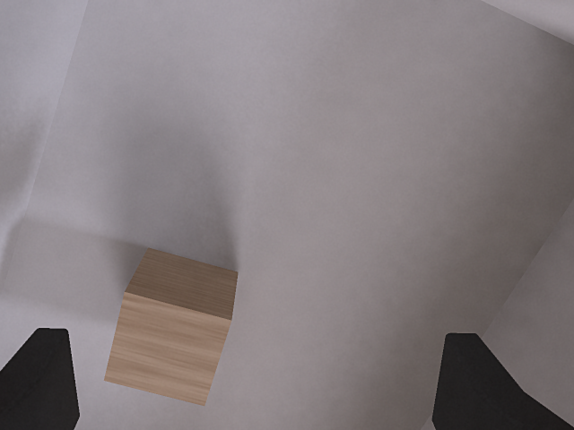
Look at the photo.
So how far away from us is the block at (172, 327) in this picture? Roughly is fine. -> ~15 centimetres
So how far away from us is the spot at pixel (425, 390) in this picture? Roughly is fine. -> ~19 centimetres
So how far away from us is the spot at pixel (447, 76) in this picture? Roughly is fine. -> ~16 centimetres
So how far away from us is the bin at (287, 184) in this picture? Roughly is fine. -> ~17 centimetres
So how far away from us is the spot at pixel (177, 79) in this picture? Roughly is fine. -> ~15 centimetres
